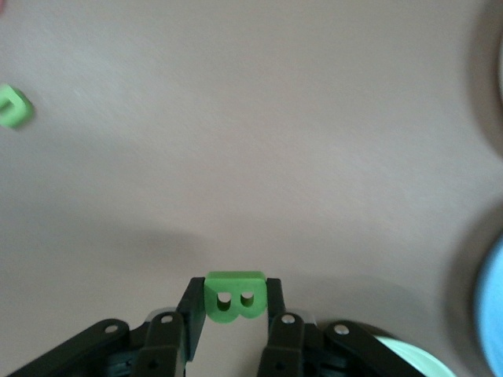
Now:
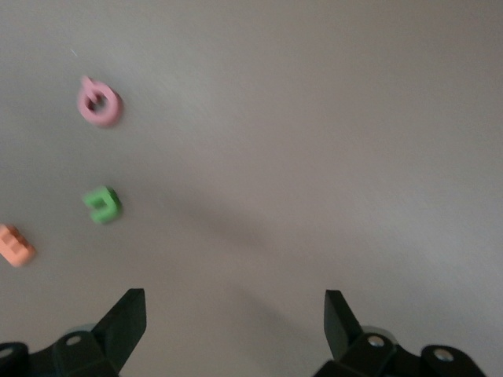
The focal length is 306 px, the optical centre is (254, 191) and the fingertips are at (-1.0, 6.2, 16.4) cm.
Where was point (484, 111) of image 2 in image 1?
out of view
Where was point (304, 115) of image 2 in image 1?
out of view
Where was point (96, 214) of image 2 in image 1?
[3, 116]
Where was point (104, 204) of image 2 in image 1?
[11, 105]
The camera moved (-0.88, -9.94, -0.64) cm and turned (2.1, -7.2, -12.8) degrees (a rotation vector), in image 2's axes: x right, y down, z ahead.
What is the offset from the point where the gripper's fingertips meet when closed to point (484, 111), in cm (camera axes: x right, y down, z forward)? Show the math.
Match in image 1: out of view, so can't triangulate
Depth ≈ 23.4 cm
Right of the camera ≈ 17.9 cm
Down from the camera ≈ -6.3 cm
Offset = (right, down, depth) - fingertips = (17.9, -6.3, 23.4) - (-1.0, 6.2, 16.4) = (18.9, -12.5, 7.0) cm
Between the fingers? no
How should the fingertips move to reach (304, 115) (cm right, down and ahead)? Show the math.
Match in image 1: out of view, so can't triangulate
Depth ≈ 24.4 cm
Right of the camera = (x - centre x) * depth / focal length = (304 - 254) * 24.4 / 306 = 4.0 cm
Down from the camera = (y - centre y) * depth / focal length = (115 - 191) * 24.4 / 306 = -6.1 cm
Offset = (right, down, depth) - fingertips = (4.0, -6.1, 24.4) - (-1.0, 6.2, 16.4) = (5.0, -12.3, 8.0) cm
Between the fingers? no
